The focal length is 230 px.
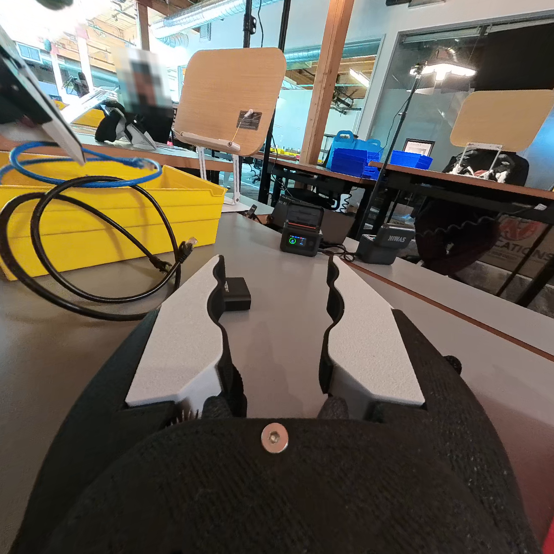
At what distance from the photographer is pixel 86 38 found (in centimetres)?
440.7

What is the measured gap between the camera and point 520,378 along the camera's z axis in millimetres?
259

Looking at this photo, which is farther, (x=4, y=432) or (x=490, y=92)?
(x=490, y=92)

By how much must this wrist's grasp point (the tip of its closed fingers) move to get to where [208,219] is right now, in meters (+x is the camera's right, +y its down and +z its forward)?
(-0.116, -0.085, 0.243)

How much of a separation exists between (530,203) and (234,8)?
16.199ft

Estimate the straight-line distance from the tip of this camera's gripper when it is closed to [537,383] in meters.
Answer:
0.331

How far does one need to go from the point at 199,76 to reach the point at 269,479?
86.3 cm

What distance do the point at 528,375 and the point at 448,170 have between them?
74.27 inches

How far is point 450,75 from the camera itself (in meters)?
1.231

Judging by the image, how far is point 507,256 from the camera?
2.908 meters

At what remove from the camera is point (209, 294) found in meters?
0.099

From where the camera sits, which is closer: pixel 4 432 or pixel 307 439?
pixel 307 439

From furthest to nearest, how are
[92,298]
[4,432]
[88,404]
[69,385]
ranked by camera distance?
[92,298], [69,385], [4,432], [88,404]

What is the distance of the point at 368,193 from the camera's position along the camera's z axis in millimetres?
1937

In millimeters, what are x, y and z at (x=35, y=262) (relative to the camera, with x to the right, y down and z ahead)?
(-266, -16, 256)

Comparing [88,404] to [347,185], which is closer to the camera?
[88,404]

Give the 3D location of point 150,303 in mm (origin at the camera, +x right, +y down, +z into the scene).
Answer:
(-142, 29, 262)

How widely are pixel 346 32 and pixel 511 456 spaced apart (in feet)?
11.401

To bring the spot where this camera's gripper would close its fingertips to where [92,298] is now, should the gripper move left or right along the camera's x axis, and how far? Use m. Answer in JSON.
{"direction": "left", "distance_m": 0.177}

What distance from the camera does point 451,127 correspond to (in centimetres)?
291.7

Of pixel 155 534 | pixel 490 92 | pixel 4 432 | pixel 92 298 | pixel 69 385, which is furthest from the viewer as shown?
pixel 490 92

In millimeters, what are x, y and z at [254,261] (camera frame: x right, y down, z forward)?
(-38, -27, 403)

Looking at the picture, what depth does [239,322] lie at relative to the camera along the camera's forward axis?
26.0 centimetres

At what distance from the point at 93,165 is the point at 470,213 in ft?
5.951

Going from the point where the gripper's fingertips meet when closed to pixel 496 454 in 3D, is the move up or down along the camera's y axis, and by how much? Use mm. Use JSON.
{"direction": "down", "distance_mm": 52}

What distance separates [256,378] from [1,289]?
281 mm

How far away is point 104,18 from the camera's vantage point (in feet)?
15.206
